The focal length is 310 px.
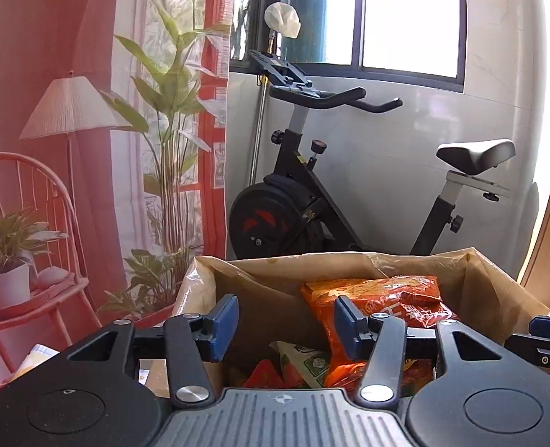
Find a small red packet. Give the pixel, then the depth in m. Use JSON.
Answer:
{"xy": [263, 374], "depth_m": 0.287}

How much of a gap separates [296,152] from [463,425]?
3.617 feet

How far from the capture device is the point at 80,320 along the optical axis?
669mm

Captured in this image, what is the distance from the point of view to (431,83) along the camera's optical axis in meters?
1.040

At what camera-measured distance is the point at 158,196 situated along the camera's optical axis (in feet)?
2.635

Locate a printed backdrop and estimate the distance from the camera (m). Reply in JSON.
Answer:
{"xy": [39, 154], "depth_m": 0.504}

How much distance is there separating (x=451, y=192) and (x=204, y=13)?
2.854 ft

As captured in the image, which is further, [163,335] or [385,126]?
[385,126]

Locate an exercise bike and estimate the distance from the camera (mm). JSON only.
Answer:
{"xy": [332, 204], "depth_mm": 1072}

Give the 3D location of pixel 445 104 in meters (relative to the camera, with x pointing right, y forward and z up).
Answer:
(0.614, 0.962, 0.438)

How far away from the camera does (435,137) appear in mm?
1015

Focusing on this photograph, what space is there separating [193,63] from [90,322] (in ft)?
2.442

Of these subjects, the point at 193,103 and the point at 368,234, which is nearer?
the point at 193,103

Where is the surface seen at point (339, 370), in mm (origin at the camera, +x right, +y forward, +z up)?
(47, 212, -109)

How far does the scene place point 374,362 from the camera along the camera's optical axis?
0.233 feet

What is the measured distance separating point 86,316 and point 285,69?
104.0 cm

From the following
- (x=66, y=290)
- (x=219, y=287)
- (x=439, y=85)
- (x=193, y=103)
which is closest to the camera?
(x=219, y=287)

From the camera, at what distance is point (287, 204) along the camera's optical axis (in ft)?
3.785

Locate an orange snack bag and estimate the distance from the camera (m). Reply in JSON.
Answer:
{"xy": [374, 301], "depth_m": 0.222}

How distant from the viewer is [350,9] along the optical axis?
1216 millimetres

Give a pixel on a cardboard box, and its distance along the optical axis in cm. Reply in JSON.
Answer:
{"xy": [332, 259], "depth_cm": 29.6}

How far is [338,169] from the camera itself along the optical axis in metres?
1.324
